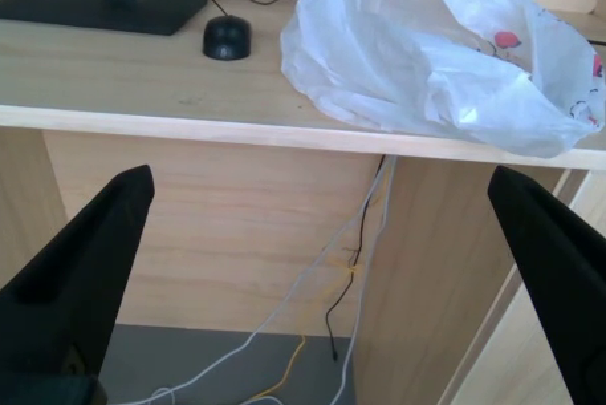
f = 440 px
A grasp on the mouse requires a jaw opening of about 48 mm.
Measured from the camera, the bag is 263 mm away.
